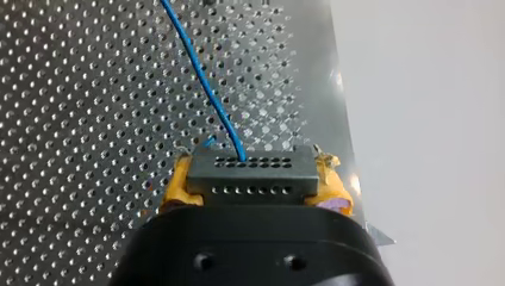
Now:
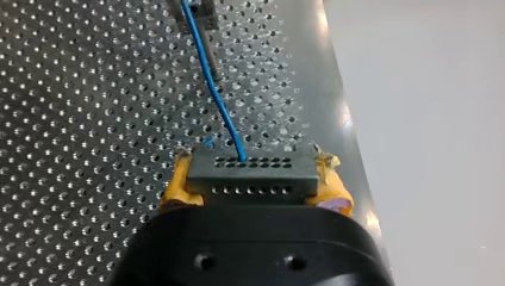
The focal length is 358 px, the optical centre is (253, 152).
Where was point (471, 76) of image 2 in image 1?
[453, 17]
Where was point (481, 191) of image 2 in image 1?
[449, 124]
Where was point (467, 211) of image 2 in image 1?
[434, 142]
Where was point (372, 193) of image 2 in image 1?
[349, 121]
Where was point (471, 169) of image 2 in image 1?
[442, 104]
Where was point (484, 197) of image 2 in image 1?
[451, 130]
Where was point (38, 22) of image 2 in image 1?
out of view
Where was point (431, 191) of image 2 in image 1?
[404, 122]
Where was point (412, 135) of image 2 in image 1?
[392, 69]
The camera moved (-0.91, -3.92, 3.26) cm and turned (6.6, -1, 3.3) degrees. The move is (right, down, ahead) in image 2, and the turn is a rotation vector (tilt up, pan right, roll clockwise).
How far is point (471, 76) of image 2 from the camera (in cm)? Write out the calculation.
In image 1: (453, 17)
Lens distortion: small
Without the rotation = (453, 17) rotated by (-6.6, 1, -3.3) degrees = (447, 50)
Parallax in y = 50 − 76 = -26 px
Pixels from centre = 50 − 152 = -102 px
Depth = (focal length × move down − pixels from centre × move ahead) ÷ parallax = (358 × (-3.92) − (-102) × 3.26) ÷ (-26) = (-1403.36 − (-332.52)) ÷ (-26) = -1070.84 ÷ (-26) = 41.2 cm
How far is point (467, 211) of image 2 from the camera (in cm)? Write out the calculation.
In image 1: (434, 142)
Lens distortion: small
Without the rotation = (434, 142) rotated by (-6.6, 1, -3.3) degrees = (443, 173)
Parallax in y = 173 − 211 = -38 px
Pixels from centre = 173 − 152 = 21 px
Depth = (focal length × move down − pixels from centre × move ahead) ÷ parallax = (358 × (-3.92) − 21 × 3.26) ÷ (-38) = (-1403.36 − 68.46) ÷ (-38) = -1471.82 ÷ (-38) = 38.7 cm
